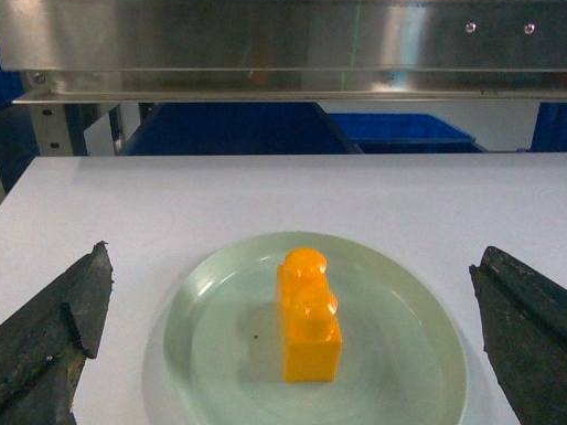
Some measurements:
- I want to know the distance between the gripper fingertips and the yellow block. Use cm. Leave out the unit.
= 15.9
- Is the pale green plate on the gripper's right or left side?
= right
- Camera-to-pale green plate range, in cm? Leave out the unit.
= 27.6
